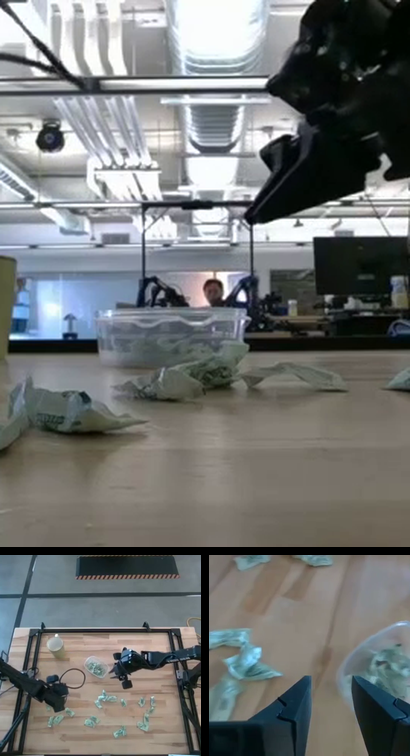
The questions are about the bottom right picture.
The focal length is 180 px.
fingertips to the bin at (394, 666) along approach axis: 0.122 m
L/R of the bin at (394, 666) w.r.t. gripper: right
